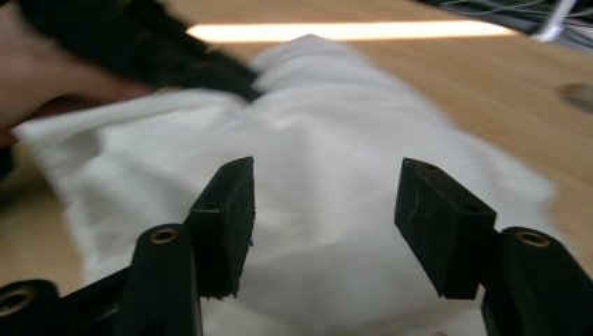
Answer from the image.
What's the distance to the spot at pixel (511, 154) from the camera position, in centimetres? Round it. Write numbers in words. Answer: Twenty-five centimetres.
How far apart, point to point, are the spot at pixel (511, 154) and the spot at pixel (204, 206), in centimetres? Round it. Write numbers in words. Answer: Twenty-seven centimetres.
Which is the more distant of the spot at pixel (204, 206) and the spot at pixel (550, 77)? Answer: The spot at pixel (550, 77).
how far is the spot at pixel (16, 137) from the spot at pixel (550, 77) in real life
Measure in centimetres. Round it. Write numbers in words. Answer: Forty-six centimetres.
